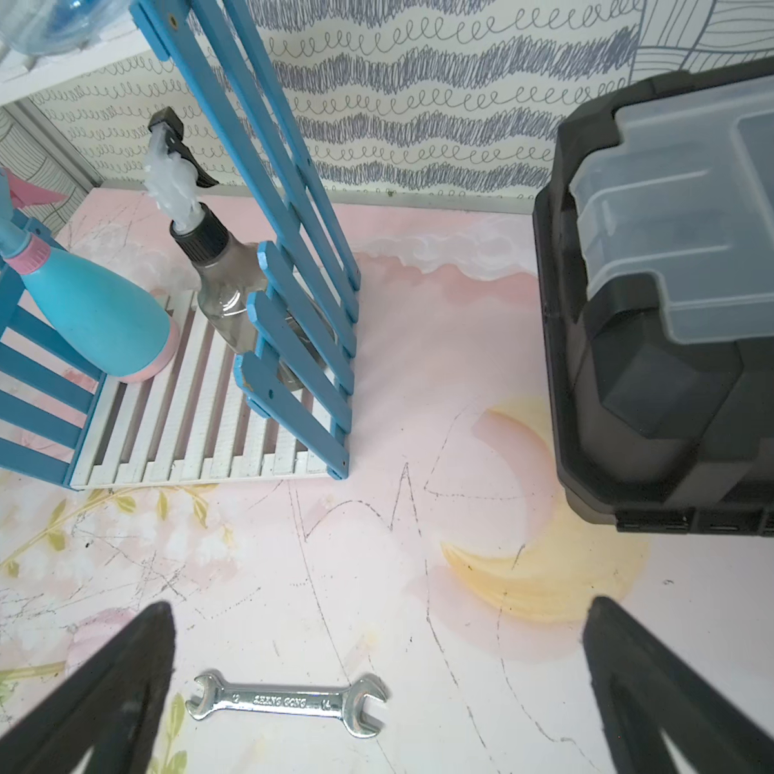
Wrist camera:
On which side of the bottle seen at (x=231, y=275), right or left as the camera sees it, should a brace go so it doesn't tip when the gripper pushes it sideways?
Left.
To push the bottle seen at (x=231, y=275) away from the gripper, which side of it should your hand go on, right or left, as seen from the camera?
Right.
